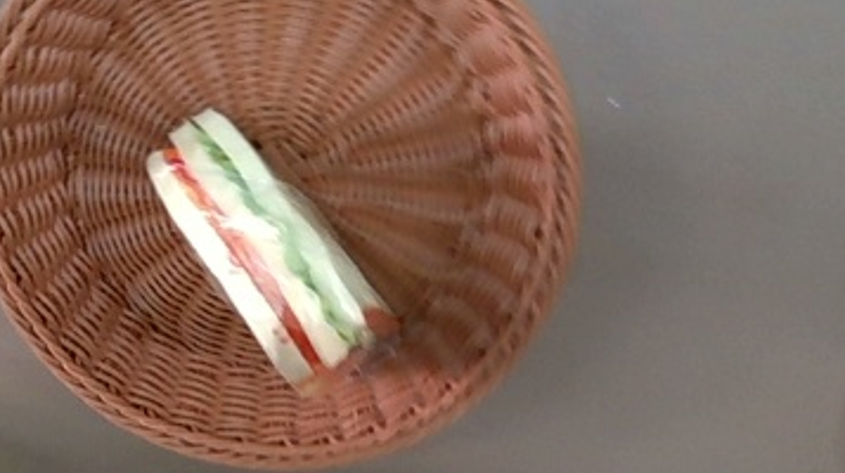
(1) Is this statement false or true: the sandwich is smaller than the reddish-brown wicker basket near x=443, y=41 in real life?
Solution: True.
(2) Which one would leave more free room on a small plate if set down on it, the reddish-brown wicker basket near x=443, y=41 or the sandwich?
Solution: The sandwich.
(3) The sandwich would fall on which page of a book spread, right or left, if the image is printed mirrored?
Solution: Right.
(4) Dragging the sandwich to the left in the image: away from the centre or toward the centre?
Solution: Away from the centre.
